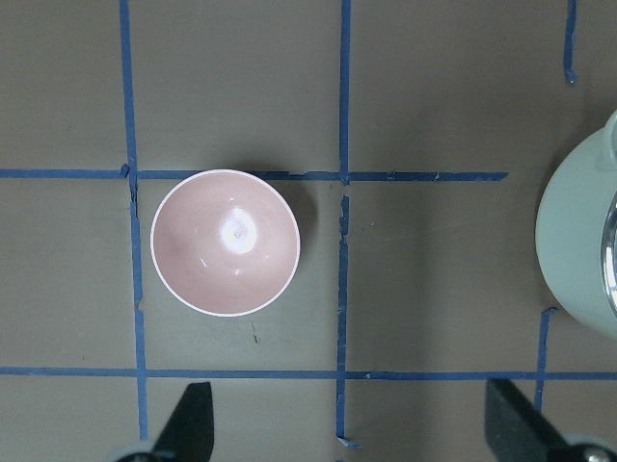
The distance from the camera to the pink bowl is 509 mm.
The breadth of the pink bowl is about 152 mm.
